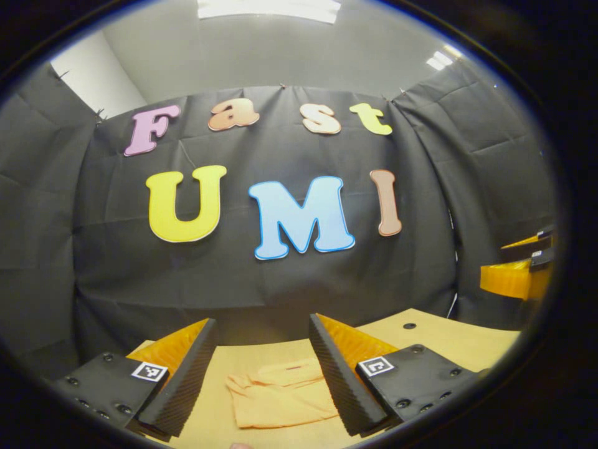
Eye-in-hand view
As seen in the photo, which lies farther from the camera: the spot at <132, 155> or the spot at <224, 103>?
The spot at <224, 103>.
As seen in the photo, which lies farther from the camera: the spot at <257, 231> or the spot at <375, 183>?
The spot at <375, 183>.
As seen in the photo, which lies farther from the camera: the spot at <222, 100> or the spot at <284, 297>?
The spot at <222, 100>.
